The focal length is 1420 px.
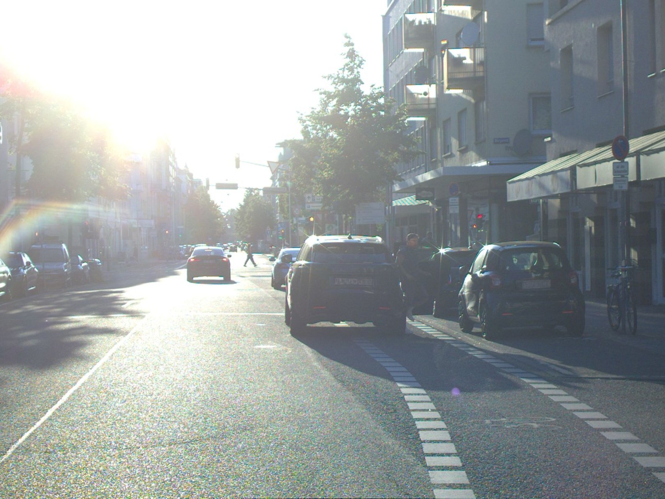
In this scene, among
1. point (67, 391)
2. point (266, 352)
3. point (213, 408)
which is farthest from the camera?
point (266, 352)

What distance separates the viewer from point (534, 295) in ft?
74.7

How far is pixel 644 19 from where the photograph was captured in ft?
102

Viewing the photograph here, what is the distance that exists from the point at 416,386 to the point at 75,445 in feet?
18.3

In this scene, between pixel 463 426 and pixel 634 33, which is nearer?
pixel 463 426

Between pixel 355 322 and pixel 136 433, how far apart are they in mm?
12313

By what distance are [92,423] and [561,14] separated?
29.5 m

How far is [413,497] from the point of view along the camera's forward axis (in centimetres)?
880

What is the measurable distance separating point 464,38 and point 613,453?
4709 cm

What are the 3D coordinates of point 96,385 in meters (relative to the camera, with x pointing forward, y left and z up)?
(15.32, 2.54, -1.45)

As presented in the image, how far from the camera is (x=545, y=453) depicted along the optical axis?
10515 mm

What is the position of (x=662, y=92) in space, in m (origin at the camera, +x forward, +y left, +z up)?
(29.76, -6.91, 3.26)

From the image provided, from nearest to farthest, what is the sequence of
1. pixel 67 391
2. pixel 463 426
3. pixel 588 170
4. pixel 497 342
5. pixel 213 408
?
pixel 463 426 < pixel 213 408 < pixel 67 391 < pixel 497 342 < pixel 588 170

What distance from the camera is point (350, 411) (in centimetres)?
1315

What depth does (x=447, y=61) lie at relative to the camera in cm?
6078

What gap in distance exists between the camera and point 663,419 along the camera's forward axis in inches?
499

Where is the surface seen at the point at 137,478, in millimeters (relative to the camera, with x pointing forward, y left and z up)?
(9404, 1285, -1503)

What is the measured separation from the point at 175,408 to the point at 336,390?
2358 millimetres

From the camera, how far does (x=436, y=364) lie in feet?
60.5

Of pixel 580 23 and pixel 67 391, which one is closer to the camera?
pixel 67 391

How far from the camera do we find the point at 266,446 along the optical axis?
1087 centimetres

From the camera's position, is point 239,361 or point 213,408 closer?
point 213,408

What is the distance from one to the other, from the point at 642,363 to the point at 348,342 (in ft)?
17.3
